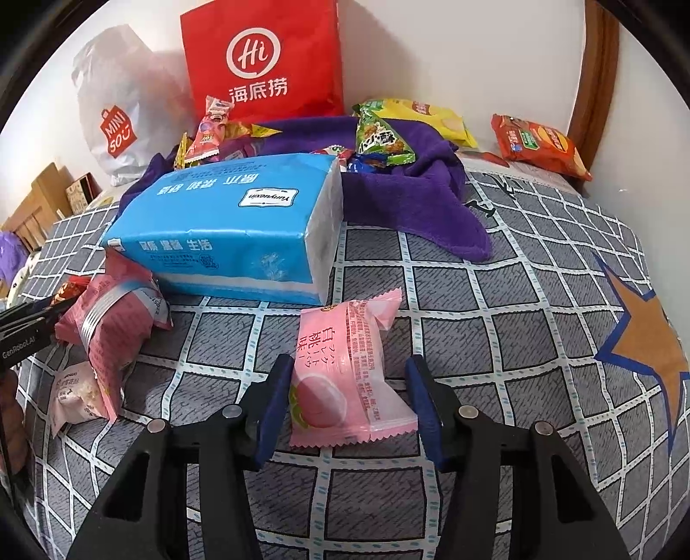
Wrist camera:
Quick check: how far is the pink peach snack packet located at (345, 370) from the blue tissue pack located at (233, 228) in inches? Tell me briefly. About 3.0 inches apart.
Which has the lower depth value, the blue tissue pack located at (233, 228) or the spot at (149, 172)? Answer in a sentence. Pretty sure it's the blue tissue pack located at (233, 228).
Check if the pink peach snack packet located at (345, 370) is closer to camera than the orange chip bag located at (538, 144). yep
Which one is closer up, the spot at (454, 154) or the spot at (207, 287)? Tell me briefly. The spot at (207, 287).
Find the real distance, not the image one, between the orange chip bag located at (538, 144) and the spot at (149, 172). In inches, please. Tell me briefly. Roughly 22.1 inches.
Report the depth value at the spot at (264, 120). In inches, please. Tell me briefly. 12.5 inches, roughly.
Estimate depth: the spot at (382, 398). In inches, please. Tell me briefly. Maybe 3.8 inches.
